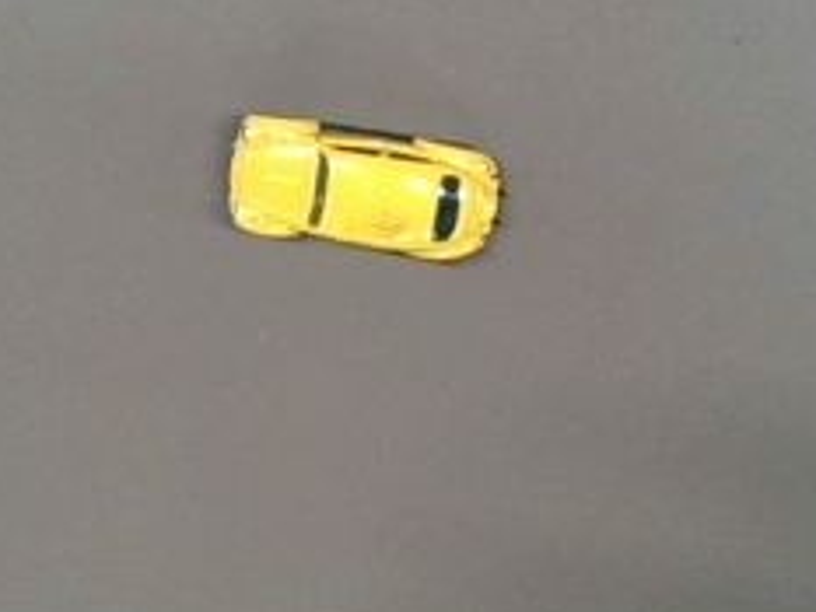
the car size along longest axis (centimetres): 10.4
the car width (real) (centimetres): 4.3
sensor-to-car distance (centimetres): 51.4
